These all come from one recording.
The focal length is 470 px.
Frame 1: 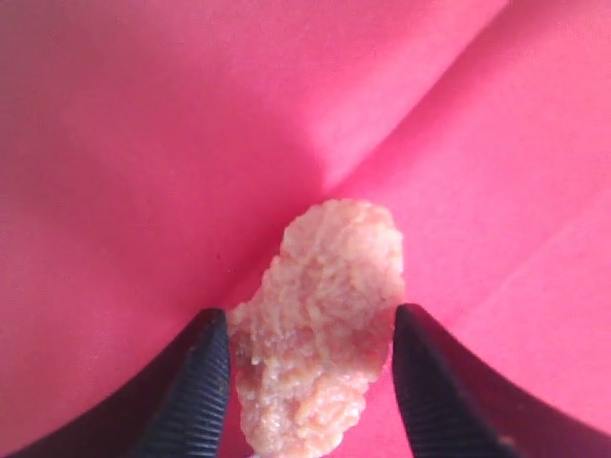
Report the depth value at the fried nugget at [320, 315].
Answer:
About 11.6 cm
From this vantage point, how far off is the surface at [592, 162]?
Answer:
About 13.7 cm
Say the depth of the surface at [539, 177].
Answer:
About 13.7 cm
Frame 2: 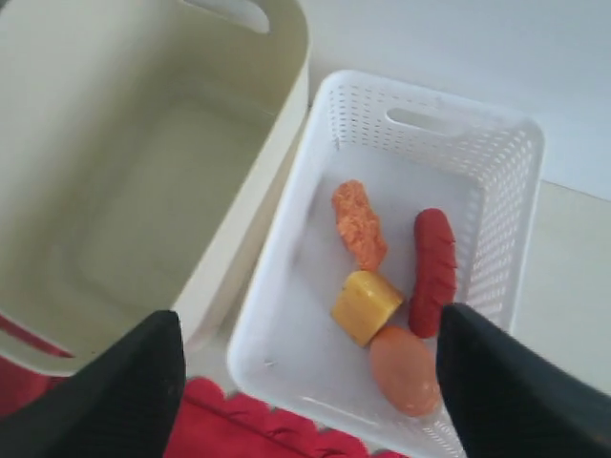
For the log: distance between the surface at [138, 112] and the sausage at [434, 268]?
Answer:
About 27.2 cm
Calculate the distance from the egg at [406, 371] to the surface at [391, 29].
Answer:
About 21.2 cm
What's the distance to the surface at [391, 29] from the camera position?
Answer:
About 27.8 cm
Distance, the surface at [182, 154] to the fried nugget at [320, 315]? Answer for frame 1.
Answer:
About 6.0 cm
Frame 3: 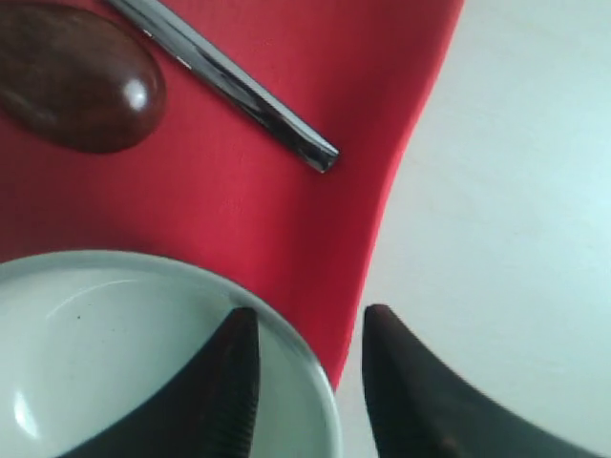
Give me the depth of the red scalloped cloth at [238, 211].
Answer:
About 16.4 cm
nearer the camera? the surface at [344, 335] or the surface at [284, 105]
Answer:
The surface at [284, 105]
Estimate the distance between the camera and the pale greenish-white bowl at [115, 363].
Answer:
About 16.6 cm
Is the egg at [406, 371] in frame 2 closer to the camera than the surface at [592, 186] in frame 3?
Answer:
No
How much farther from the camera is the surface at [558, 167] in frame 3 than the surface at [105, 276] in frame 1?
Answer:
3.3 cm
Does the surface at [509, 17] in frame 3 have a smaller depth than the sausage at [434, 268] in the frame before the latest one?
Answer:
Yes
